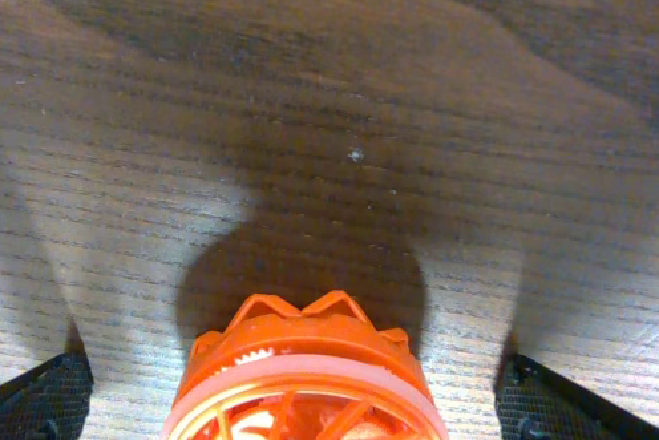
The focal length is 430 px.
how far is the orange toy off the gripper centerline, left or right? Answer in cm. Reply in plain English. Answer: Roughly 0.4 centimetres right for the orange toy.
